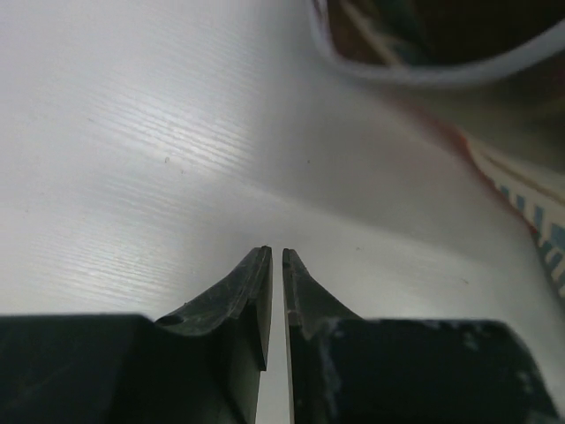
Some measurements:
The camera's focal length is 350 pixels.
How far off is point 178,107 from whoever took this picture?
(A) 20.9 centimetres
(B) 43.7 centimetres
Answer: (A)
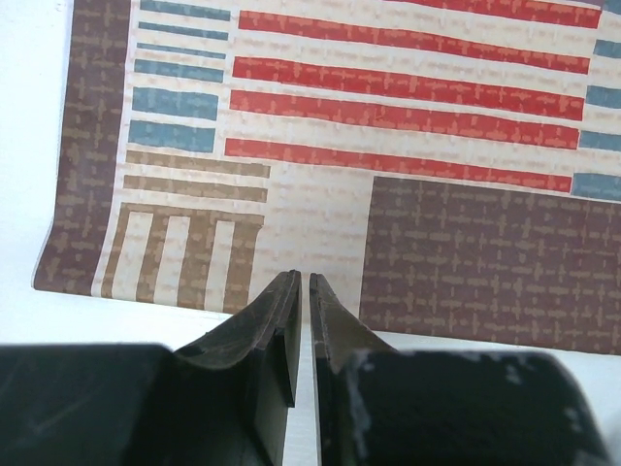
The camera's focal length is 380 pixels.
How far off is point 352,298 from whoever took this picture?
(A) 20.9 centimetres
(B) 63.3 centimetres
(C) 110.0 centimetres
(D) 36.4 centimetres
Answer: (A)
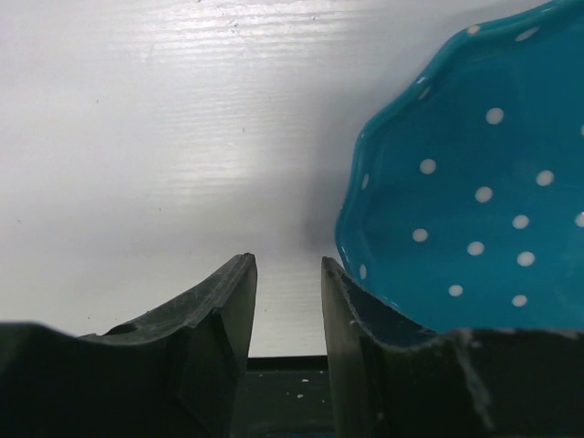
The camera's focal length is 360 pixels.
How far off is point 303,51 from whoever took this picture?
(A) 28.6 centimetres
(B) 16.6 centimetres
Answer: (B)
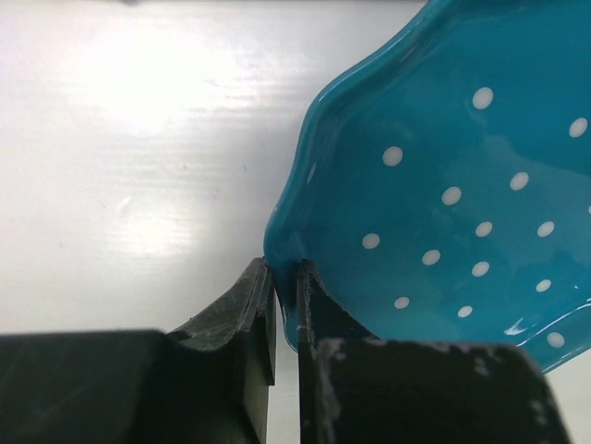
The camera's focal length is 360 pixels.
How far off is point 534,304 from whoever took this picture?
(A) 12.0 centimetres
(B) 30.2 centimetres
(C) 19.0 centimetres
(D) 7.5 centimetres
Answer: (C)
